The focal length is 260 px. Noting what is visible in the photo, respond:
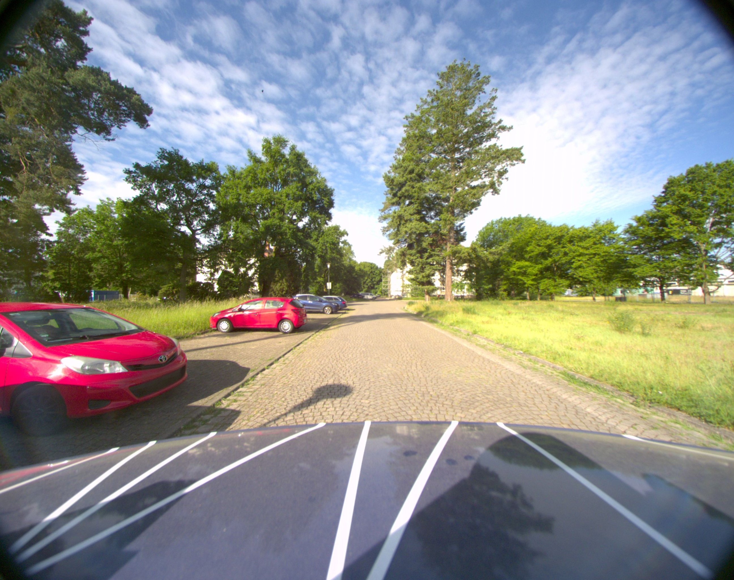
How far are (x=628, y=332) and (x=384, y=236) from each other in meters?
31.5

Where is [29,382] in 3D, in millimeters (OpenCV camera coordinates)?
(-3769, 999, 2866)

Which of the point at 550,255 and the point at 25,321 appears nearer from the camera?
the point at 25,321

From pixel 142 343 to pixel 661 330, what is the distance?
54.4 feet

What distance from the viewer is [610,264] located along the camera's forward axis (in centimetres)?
3026

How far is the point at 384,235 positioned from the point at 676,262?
94.7ft

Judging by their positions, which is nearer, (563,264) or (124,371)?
(124,371)

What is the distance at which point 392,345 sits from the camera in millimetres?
8172

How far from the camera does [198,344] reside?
8822 mm

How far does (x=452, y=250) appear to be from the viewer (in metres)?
27.9

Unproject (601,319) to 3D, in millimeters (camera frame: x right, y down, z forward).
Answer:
(12511, 1406, 13815)

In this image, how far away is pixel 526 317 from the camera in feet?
47.7

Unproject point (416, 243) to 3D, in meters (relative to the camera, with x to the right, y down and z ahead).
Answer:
(6.20, -6.38, 33.44)

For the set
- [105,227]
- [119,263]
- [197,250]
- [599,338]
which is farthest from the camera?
[119,263]

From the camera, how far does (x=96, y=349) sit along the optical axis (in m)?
3.57

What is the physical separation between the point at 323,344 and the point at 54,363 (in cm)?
627

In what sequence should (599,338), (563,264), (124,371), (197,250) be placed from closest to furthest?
(124,371), (599,338), (197,250), (563,264)

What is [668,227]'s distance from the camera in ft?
64.7

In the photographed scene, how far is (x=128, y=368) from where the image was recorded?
11.2 ft

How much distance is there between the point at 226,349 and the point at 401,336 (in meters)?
5.92

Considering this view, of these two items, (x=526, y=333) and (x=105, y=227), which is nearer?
(x=526, y=333)

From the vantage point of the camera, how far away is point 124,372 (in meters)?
3.34

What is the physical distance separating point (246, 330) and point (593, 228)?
39.6 m
